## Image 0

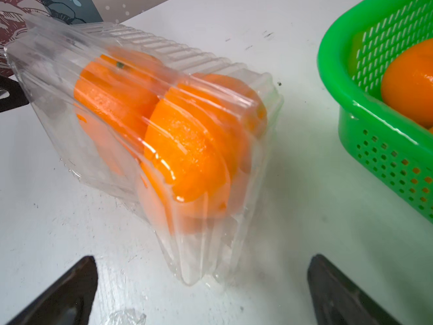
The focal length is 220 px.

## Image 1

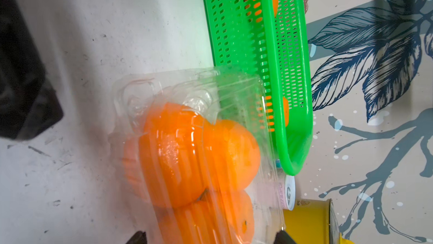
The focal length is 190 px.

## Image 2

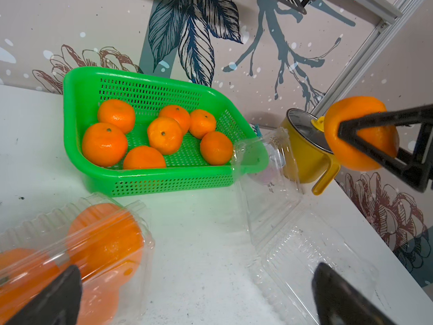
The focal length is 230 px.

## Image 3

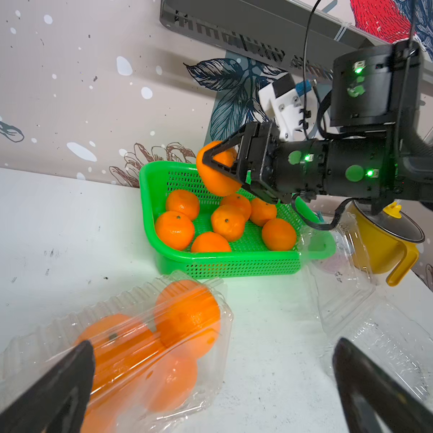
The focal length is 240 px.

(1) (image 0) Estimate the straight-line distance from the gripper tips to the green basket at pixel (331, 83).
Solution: That's about 5.2 inches.
